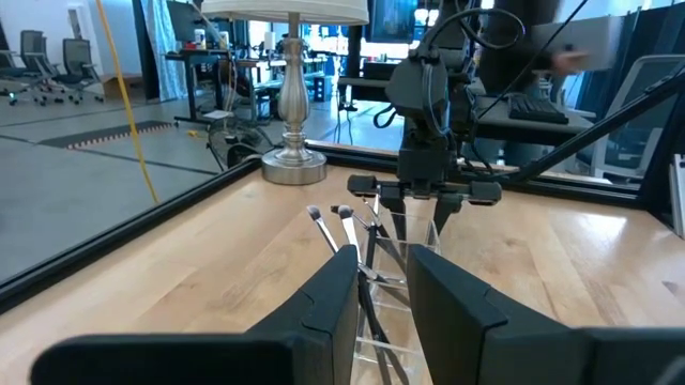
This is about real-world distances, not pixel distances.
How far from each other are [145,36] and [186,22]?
1.879m

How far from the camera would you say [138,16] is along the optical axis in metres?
4.964

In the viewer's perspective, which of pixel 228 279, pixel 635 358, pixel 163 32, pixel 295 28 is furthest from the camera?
pixel 163 32

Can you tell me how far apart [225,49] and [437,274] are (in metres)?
4.336

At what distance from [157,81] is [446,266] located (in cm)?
616.7

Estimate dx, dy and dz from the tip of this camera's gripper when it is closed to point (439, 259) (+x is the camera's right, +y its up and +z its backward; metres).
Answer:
(0.015, 0.002, 0.018)

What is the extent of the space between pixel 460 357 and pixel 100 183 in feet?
10.881

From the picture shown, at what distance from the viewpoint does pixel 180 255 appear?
0.409m

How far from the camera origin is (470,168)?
0.704 metres

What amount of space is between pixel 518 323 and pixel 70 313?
0.389 metres

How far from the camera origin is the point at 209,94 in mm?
4572

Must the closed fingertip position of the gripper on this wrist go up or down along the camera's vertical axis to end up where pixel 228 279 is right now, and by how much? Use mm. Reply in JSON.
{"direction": "down", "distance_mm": 71}

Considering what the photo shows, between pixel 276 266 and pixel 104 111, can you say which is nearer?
pixel 276 266

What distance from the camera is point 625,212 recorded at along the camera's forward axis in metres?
0.588

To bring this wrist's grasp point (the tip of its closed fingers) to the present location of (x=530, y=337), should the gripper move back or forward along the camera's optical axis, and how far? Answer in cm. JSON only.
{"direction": "back", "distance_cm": 6.4}

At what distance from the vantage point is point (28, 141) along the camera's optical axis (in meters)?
3.655

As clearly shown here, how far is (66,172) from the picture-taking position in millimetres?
2887

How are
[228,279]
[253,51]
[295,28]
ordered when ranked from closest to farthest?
[228,279]
[295,28]
[253,51]

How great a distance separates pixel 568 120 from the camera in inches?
37.23

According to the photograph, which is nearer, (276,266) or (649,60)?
(276,266)

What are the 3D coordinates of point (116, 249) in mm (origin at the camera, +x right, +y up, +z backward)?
(-273, -64, -410)

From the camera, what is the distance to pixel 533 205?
59.9 cm

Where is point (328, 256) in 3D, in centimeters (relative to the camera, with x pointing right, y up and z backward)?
(-2.1, -7.4, -42.7)

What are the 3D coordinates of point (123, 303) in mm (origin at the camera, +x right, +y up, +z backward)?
(-212, -103, -329)

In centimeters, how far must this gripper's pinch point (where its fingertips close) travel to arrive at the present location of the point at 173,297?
30.4

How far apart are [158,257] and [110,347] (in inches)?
16.46

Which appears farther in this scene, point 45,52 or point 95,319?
point 45,52
